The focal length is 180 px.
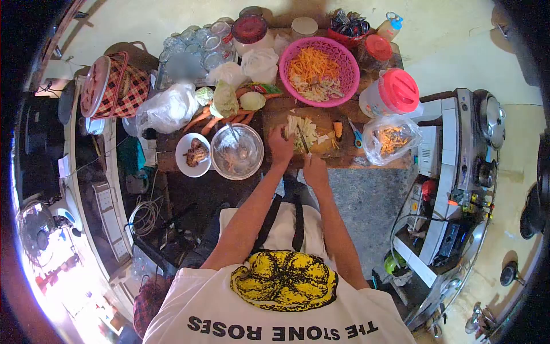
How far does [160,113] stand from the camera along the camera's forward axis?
438 millimetres

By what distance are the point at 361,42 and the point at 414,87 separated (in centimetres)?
26.0

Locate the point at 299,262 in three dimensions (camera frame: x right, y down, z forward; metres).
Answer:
(0.033, 0.170, 0.305)

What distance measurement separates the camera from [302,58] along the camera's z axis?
51.6 cm

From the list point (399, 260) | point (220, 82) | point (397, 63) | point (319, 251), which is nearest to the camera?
point (319, 251)

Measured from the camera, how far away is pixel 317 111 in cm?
56.9

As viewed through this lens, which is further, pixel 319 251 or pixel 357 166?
pixel 357 166

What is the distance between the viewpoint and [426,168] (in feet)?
3.869

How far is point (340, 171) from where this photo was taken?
1.335 m

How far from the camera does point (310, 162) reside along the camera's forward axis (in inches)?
20.32

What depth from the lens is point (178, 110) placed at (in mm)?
469

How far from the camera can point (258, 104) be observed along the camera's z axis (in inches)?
20.73

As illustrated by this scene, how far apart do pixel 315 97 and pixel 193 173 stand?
1.679 feet

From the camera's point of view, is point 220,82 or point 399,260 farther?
point 399,260

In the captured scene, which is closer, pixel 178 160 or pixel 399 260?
pixel 178 160

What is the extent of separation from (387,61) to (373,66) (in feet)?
0.209

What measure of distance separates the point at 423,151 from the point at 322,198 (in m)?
1.393

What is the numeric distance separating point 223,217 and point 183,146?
0.985 ft

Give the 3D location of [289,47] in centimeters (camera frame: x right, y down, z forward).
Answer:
(2.5, -41.6, 48.0)

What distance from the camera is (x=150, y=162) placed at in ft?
3.717

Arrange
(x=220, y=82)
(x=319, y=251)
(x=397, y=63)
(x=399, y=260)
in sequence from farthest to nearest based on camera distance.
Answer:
(x=399, y=260) → (x=397, y=63) → (x=220, y=82) → (x=319, y=251)

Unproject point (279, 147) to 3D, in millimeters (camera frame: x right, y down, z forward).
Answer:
(-9, -78, 532)

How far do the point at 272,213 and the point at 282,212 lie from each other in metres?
0.029
